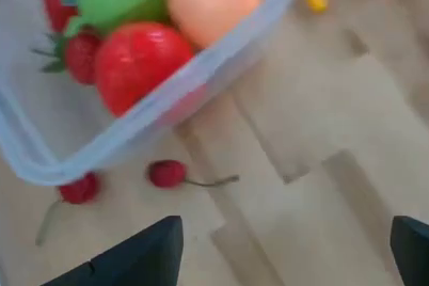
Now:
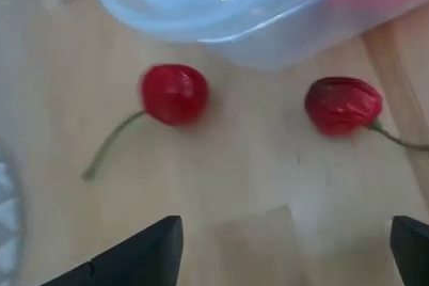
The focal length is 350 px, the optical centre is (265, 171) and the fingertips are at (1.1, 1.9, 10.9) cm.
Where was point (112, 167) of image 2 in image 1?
[52, 235]
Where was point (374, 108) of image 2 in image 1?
[183, 173]
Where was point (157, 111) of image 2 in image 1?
[71, 199]
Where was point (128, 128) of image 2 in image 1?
[55, 211]
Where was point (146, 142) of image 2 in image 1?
[69, 216]
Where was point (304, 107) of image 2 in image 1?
[149, 178]
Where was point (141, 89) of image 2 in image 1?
[58, 189]
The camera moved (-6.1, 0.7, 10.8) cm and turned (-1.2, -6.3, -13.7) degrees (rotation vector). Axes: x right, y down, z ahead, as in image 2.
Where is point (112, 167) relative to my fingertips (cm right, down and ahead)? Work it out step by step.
In image 1: (52, 235)
Lens distortion: small, but there's too little parallax to triangulate reliably
Depth by eye: about 14.3 cm
Right of the camera = (x - centre x) * depth / focal length = (112 - 265) * 14.3 / 350 = -6.3 cm
Down from the camera = (y - centre y) * depth / focal length = (167 - 171) * 14.3 / 350 = -0.2 cm
Offset = (right, down, depth) - fingertips = (-6.3, -0.2, 14.3) - (1.1, 1.9, 10.9) = (-7.4, -2.1, 3.4) cm
Between the fingers? no
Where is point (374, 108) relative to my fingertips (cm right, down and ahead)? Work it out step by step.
In image 1: (183, 173)
Lens distortion: small
Corrected for the turn = (183, 173) rotated by (1.2, 6.3, 13.7) degrees = (225, 151)
Shift in x = 225 - 374 = -149 px
Pixels from centre = 225 - 265 = -40 px
Depth = (focal length * move right - pixels from centre * move ahead) / shift = (350 * (-6.1) - (-40) * 10.8) / (-149) = (-2135 - (-432)) / (-149) = -1703 / (-149) = 11.4 cm
Right of the camera = (x - centre x) * depth / focal length = (374 - 265) * 11.4 / 350 = 3.6 cm
Down from the camera = (y - centre y) * depth / focal length = (108 - 171) * 11.4 / 350 = -2.1 cm
Offset = (right, down, depth) - fingertips = (3.6, -2.1, 11.4) - (1.1, 1.9, 10.9) = (2.5, -4.0, 0.5) cm
Between the fingers? no
